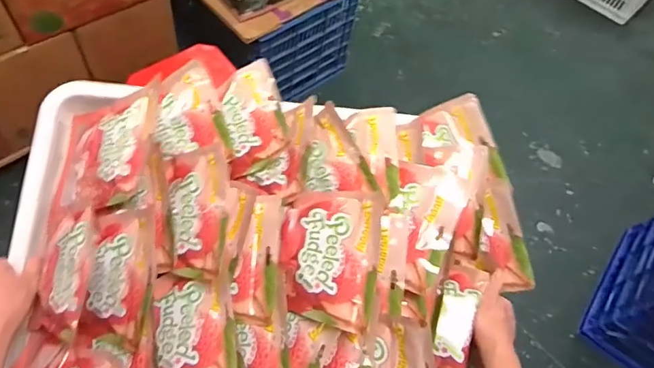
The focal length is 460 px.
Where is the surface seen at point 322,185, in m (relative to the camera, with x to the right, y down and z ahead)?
(-0.009, 0.001, 0.603)

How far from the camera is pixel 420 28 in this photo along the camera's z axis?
210.6 centimetres

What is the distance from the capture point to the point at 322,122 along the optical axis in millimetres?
612

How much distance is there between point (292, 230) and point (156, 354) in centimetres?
20.7

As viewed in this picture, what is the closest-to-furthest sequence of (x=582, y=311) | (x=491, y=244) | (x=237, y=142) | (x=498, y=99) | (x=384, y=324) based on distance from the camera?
(x=384, y=324), (x=237, y=142), (x=491, y=244), (x=582, y=311), (x=498, y=99)

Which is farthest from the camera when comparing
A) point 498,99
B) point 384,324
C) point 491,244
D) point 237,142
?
point 498,99

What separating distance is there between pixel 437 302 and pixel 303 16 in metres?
1.192

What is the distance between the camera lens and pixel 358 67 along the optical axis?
1949 millimetres

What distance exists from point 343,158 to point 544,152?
1565 mm

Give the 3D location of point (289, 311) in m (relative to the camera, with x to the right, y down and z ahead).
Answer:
(-0.047, 0.150, 0.554)

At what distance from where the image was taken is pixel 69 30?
4.200 ft

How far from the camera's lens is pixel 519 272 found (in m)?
0.670

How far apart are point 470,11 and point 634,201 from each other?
116.6 centimetres

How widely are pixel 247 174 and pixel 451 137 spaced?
0.305 meters

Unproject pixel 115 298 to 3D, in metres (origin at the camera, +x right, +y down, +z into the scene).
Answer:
(-0.246, 0.132, 0.521)

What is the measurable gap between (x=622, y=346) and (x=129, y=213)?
1614 mm

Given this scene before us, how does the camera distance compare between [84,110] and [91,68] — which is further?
[91,68]

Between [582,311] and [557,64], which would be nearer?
[582,311]

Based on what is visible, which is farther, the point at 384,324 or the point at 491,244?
the point at 491,244

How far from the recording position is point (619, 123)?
187.5 centimetres

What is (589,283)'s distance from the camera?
5.389 ft

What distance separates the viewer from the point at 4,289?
47.9cm

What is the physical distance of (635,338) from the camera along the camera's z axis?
1.530 meters
